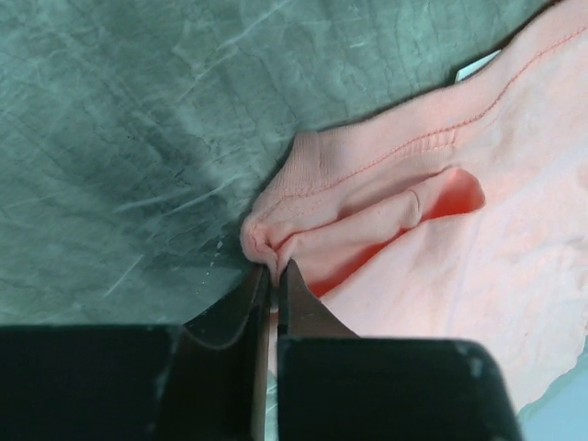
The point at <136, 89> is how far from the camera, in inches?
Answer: 3.8 inches
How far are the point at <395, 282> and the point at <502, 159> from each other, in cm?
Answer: 8.7 centimeters
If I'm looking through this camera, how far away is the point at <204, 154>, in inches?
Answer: 4.6 inches
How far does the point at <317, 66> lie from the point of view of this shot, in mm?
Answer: 118 millimeters
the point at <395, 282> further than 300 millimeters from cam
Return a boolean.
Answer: False
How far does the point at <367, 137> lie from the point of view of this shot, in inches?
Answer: 5.5 inches
